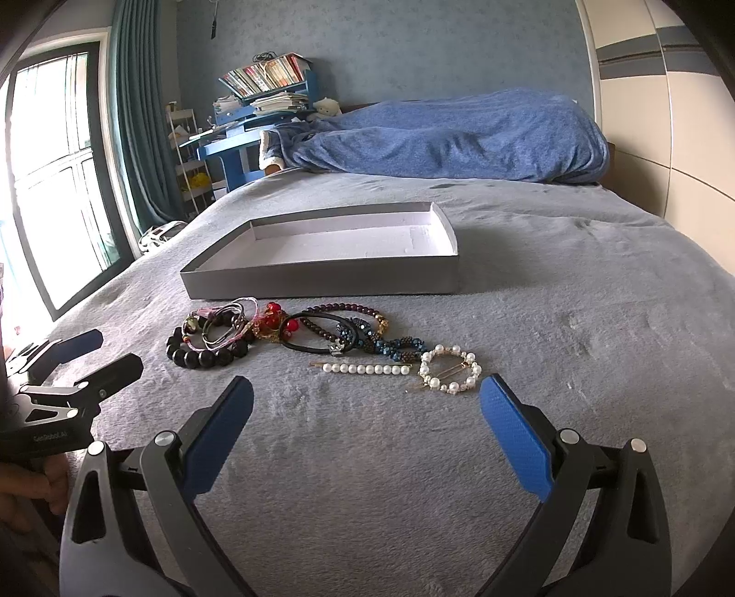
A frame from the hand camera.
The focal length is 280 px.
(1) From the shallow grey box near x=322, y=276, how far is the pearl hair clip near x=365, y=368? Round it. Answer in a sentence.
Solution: Taking depth into account, the shallow grey box near x=322, y=276 and the pearl hair clip near x=365, y=368 are 10 cm apart.
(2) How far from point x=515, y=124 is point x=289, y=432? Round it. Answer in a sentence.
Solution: A string stretched from point x=289, y=432 to point x=515, y=124 would measure 113 cm.
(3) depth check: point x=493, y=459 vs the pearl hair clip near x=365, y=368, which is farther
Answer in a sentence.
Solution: For point x=493, y=459 versus the pearl hair clip near x=365, y=368, the deeper object is the pearl hair clip near x=365, y=368.
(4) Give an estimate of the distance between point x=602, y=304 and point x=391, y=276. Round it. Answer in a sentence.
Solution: The distance of point x=602, y=304 from point x=391, y=276 is about 21 cm.
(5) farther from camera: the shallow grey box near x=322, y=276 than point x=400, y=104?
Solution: No.
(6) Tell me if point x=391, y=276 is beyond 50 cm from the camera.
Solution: No.
